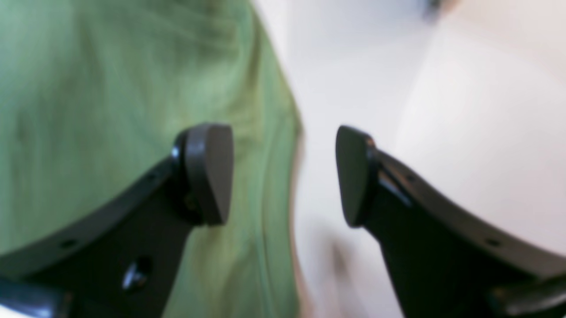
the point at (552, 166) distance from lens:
27.9 centimetres.
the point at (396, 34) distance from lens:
26.7 centimetres.
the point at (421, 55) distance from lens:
26.9 centimetres.
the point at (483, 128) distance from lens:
26.8 centimetres.
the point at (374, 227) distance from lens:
8.7 centimetres.
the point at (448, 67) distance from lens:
27.4 centimetres.
